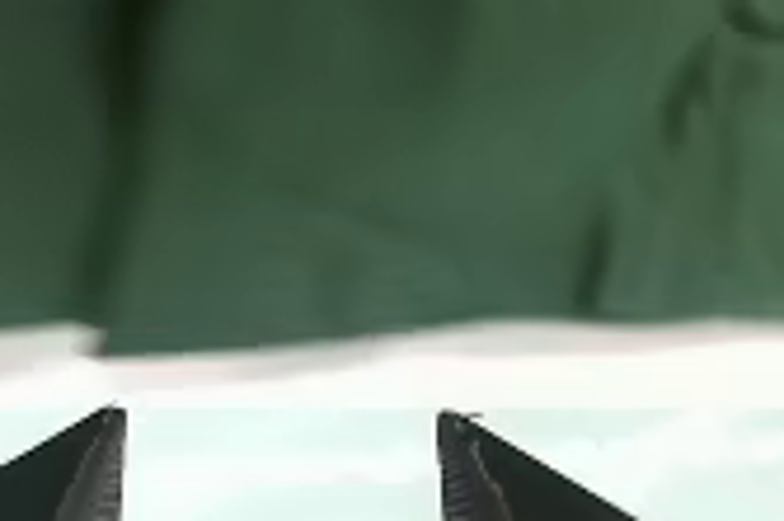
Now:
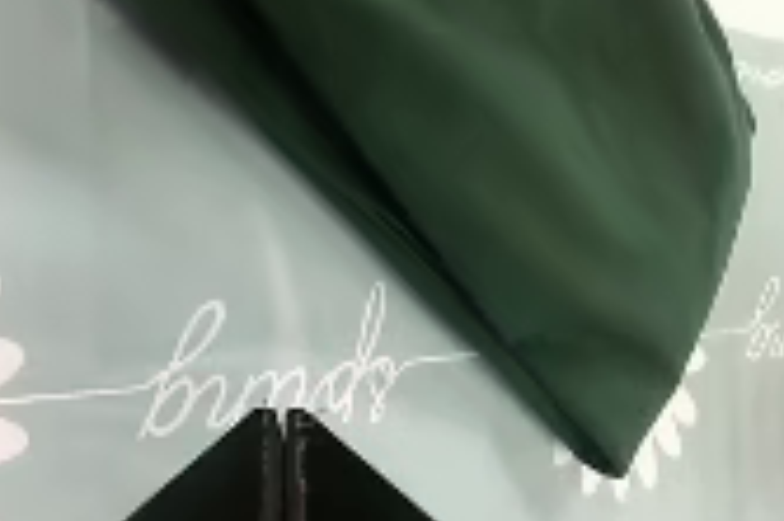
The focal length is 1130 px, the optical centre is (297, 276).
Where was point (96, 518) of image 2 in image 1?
out of view
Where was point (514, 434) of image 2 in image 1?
out of view
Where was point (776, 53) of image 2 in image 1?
out of view
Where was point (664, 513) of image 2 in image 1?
out of view
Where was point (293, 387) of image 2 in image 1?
out of view
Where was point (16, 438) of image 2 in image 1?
out of view
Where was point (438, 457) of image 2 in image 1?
out of view
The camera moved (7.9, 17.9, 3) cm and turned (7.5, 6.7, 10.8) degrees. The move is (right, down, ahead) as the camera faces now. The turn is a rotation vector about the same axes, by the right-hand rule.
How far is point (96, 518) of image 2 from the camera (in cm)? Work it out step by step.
Match in image 1: out of view, so can't triangulate
Estimated depth ≈ 29.5 cm
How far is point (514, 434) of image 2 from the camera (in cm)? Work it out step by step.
Match in image 1: out of view, so can't triangulate
Estimated depth ≈ 40.1 cm
